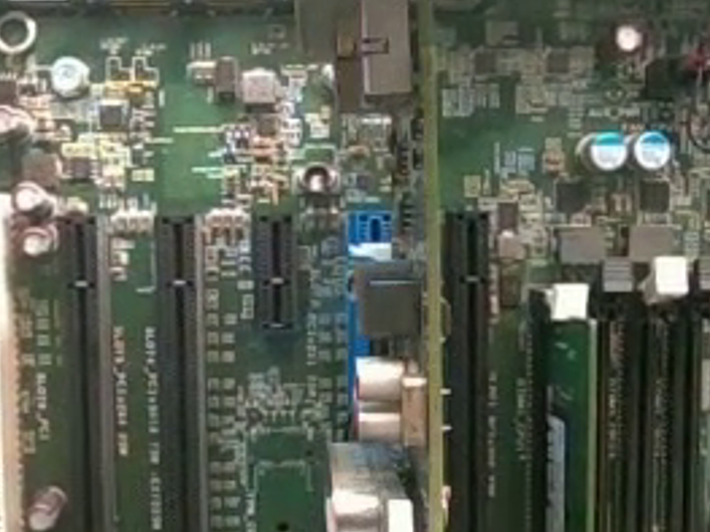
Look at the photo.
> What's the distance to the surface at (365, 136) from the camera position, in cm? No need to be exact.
Approximately 23 cm.
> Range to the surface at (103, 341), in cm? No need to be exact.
I'd say 23 cm.
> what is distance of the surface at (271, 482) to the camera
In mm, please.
Around 234 mm.
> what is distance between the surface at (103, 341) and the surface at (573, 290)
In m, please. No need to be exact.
About 0.10 m, straight-line.
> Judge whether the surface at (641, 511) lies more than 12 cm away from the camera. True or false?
true
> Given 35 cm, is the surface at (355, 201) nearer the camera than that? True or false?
true
